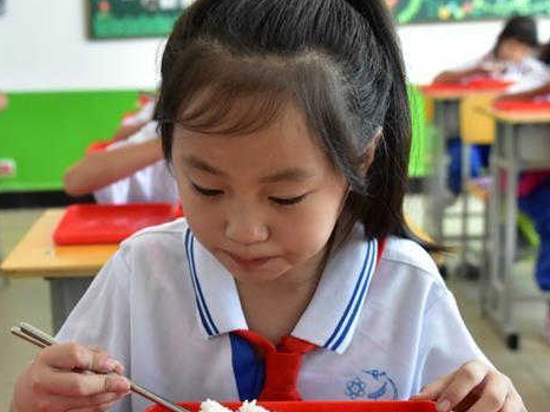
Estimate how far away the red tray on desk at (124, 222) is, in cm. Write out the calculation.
Endpoints: (61, 218), (178, 217)
Real size ≈ 27.1 cm
Apparent size = √((178 - 61)² + (218 - 217)²) = 117 px
Focal length ≈ 880 px
Distance from the camera = focal length · real size / apparent size = 880 · 27.1 / 117 = 203.8 cm
